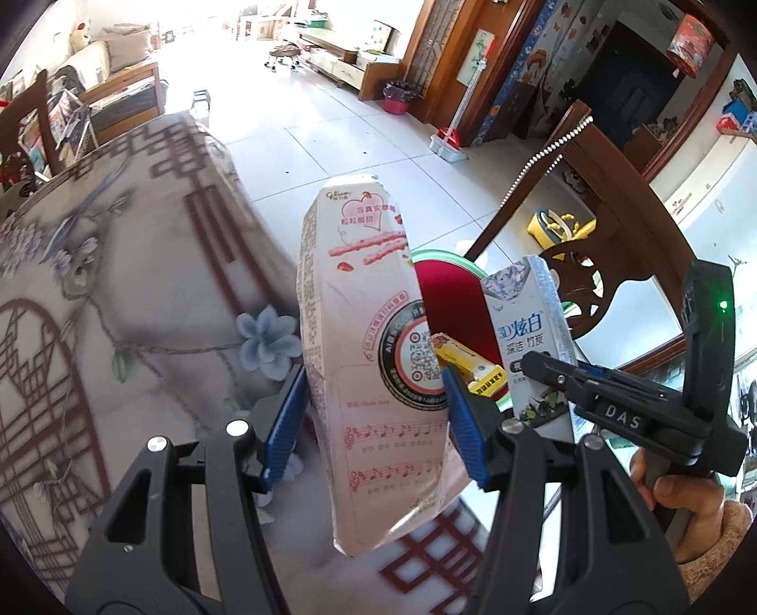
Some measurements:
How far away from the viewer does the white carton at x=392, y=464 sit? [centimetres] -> 9.3
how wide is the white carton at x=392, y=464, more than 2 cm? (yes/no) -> Yes
